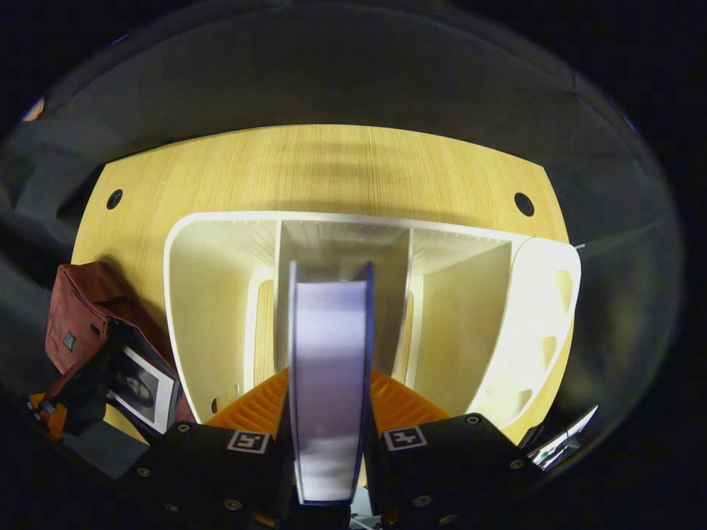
[INFO] depth reading for the light wooden table at 325,169 (m): 0.343
[INFO] depth at the cream bookshelf at 214,295 (m): 0.203
[INFO] the spot at 167,250 distance from viewpoint (m): 0.130
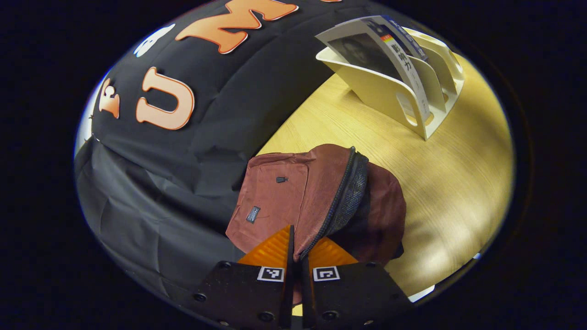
[INFO] depth reading for the spot at 412,123 (m): 0.190
[INFO] depth at the spot at 245,157 (m): 0.758
[INFO] the spot at 232,169 distance from viewpoint (m): 0.746
